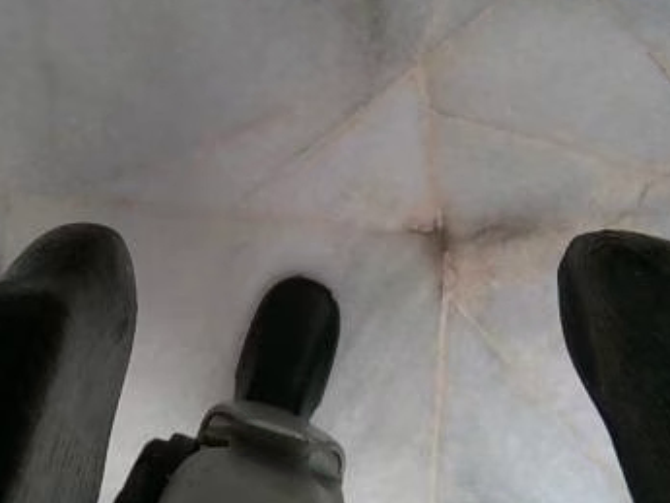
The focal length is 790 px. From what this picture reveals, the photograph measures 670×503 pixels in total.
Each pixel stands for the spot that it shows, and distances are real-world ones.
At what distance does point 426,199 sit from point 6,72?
370 millimetres

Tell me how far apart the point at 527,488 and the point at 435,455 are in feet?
0.247

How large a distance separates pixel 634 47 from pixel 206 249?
37.7 centimetres

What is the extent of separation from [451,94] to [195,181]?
22.0 centimetres

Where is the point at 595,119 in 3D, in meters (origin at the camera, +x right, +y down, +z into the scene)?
(0.204, -0.106, 0.647)

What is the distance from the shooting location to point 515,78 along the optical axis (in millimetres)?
643

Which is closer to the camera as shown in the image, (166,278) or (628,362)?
(628,362)

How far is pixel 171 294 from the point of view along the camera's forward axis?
648 mm

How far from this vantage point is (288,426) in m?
0.341

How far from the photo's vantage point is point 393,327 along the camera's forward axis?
65.1cm

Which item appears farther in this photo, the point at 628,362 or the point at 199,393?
the point at 199,393

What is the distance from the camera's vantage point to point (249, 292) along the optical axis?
2.125 feet

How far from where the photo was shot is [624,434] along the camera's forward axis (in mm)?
94

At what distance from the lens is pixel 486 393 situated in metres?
0.655

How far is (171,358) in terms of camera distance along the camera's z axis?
2.137ft

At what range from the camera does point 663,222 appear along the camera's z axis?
65.7cm

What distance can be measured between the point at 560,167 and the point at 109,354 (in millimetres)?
600

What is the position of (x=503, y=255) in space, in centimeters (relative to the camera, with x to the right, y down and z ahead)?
(13.3, 0.2, 64.9)

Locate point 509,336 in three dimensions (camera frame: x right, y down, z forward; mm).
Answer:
(137, 67, 653)

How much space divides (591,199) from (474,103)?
0.389ft

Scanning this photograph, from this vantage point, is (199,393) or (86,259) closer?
(86,259)
